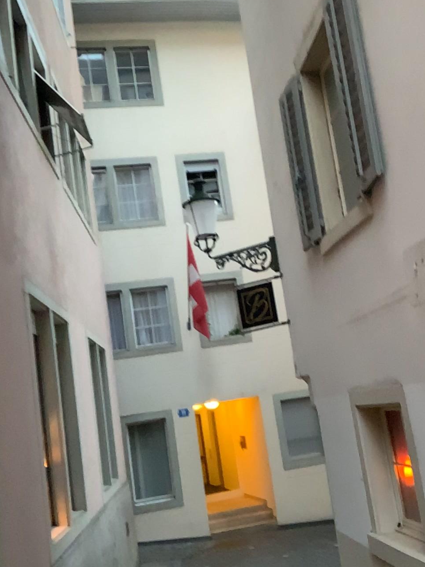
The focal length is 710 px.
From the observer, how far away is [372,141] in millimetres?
4732

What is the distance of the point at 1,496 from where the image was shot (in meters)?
4.39

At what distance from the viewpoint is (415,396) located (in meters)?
4.57

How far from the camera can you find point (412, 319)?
14.6 ft

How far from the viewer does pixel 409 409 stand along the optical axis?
474cm

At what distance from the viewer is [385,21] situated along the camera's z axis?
4348 millimetres
